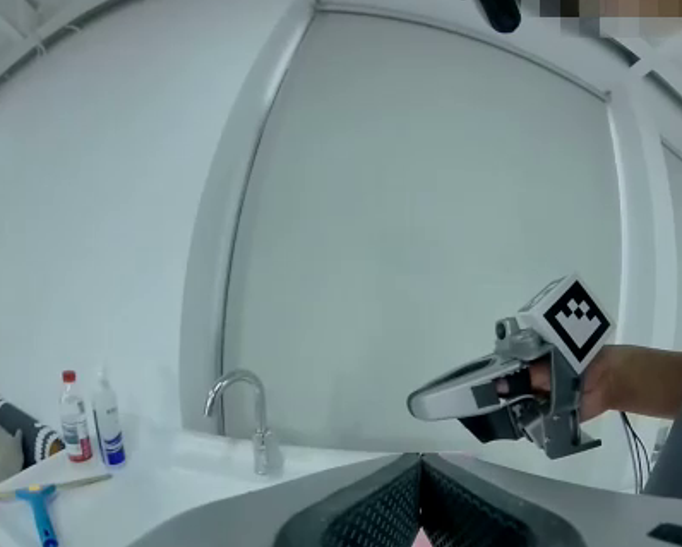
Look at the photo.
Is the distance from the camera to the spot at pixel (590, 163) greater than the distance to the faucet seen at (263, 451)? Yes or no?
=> Yes
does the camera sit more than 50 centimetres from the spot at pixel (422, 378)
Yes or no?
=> Yes
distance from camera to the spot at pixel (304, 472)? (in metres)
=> ~0.514 metres
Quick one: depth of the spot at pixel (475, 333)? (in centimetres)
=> ~72.9 centimetres
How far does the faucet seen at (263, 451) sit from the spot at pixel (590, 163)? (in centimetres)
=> ~156.4 centimetres
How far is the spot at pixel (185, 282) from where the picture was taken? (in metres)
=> ~0.673 metres
